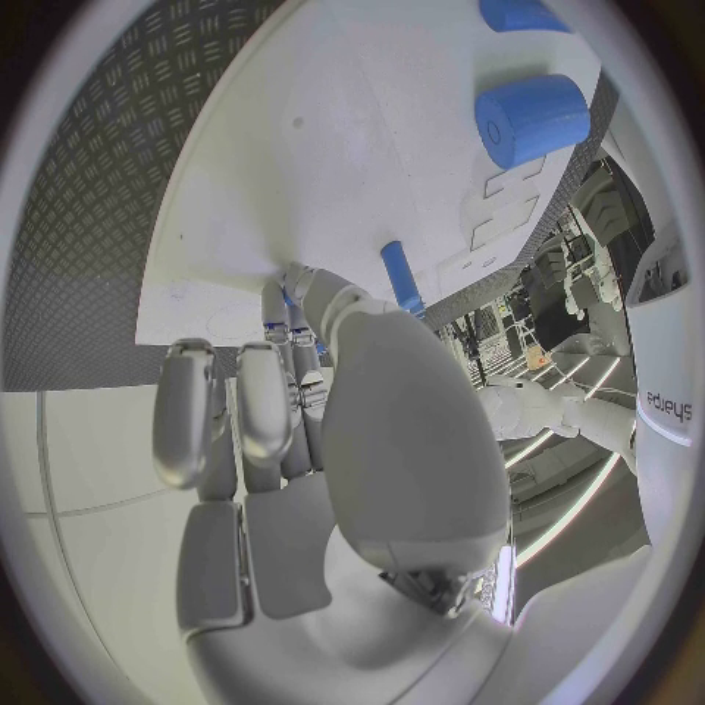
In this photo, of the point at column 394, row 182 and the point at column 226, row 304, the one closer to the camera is the point at column 394, row 182.
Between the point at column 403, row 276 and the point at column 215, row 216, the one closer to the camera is the point at column 215, row 216.
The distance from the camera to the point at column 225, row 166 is 2 in.
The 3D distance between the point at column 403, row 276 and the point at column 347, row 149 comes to 3 in.
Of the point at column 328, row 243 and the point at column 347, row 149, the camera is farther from the point at column 328, row 243.
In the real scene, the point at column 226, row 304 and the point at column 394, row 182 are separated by 6 in, point to point.
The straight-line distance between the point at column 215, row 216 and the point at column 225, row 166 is 1 in.
